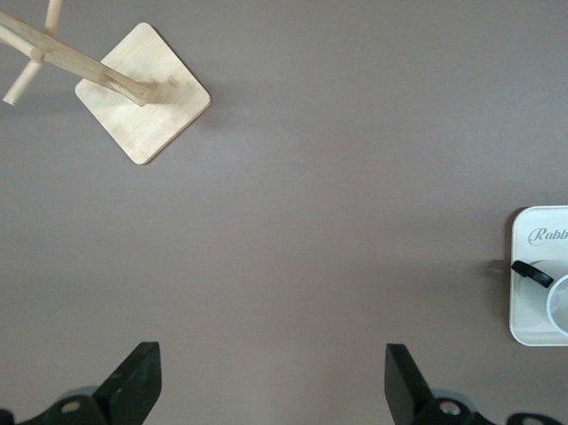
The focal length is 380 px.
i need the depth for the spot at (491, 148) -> about 569mm
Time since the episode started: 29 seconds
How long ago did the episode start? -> 29 seconds ago
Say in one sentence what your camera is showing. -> A wooden stand with pegs and a white mug with a black handle on a white tray sit on a plain grey-brown surface, with two black gripper fingers at the bottom.
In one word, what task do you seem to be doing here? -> Hanging
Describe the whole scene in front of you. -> I'm looking down at a smooth grey-brown surface that is mostly empty. A light wooden stand with a square base and pegs is at the upper left, and a white tray holding a white mug is partly in view at the right edge. My two black gripper fingers are open at the bottom of the picture.
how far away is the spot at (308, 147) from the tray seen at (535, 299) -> about 410mm
